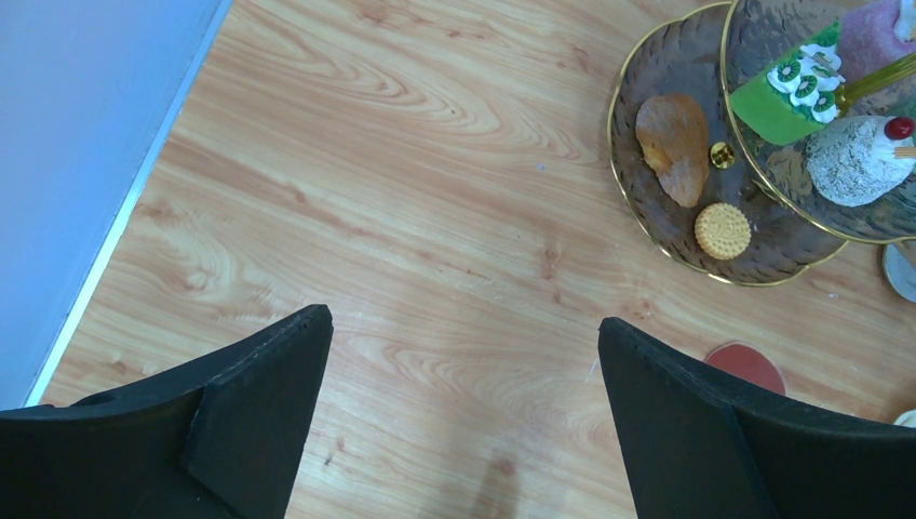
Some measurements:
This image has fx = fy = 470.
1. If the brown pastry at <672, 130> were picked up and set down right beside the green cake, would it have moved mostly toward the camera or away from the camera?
Toward the camera
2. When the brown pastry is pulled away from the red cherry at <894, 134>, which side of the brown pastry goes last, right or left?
Right
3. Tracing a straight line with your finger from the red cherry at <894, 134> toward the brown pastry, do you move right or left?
Left
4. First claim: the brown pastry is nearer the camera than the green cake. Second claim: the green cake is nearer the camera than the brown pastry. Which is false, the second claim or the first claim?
The first claim
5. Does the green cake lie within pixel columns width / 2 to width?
Yes
